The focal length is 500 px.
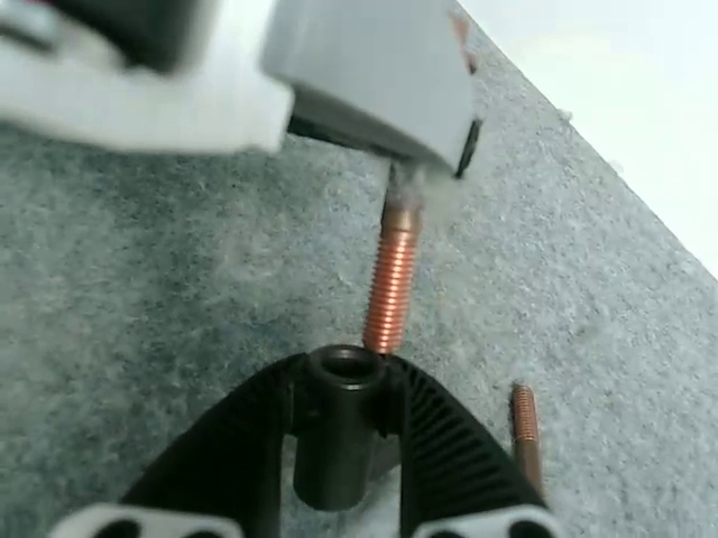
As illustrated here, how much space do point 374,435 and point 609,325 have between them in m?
0.23

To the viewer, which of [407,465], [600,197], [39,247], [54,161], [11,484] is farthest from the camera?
[600,197]

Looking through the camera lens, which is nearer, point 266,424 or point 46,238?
point 266,424

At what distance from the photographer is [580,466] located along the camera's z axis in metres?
0.22

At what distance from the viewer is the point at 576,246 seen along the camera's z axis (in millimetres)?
334

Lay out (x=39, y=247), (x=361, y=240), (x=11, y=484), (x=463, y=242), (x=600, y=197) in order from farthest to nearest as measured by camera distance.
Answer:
(x=600, y=197) > (x=463, y=242) > (x=361, y=240) > (x=39, y=247) > (x=11, y=484)

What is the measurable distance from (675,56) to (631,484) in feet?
1.04

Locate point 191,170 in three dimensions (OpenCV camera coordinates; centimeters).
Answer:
(-8.0, -4.4, 22.3)

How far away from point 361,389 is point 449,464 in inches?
1.04

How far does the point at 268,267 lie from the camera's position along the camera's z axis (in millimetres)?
210

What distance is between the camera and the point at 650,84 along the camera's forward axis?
1.304 ft

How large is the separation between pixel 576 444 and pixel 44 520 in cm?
20.3

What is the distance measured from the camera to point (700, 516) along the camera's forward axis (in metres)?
0.24

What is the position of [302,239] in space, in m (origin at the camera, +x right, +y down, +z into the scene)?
(-0.032, -0.014, 0.228)

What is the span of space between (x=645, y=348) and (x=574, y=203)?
0.386 feet

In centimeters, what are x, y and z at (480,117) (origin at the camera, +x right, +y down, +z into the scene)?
(8.1, -11.5, 38.1)

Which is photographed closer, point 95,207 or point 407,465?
point 407,465

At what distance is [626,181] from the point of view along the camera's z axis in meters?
0.43

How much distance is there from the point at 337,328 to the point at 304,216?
2.39 inches

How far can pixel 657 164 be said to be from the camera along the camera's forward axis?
40.7cm

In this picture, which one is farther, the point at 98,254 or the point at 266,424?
the point at 98,254

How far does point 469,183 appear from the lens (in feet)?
1.05

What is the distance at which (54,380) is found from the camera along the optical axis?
15.2cm
